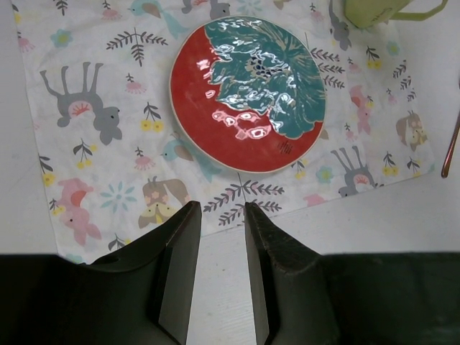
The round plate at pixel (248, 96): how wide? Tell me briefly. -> 8.4 inches
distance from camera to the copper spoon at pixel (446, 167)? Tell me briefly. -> Its depth is about 18.2 inches.
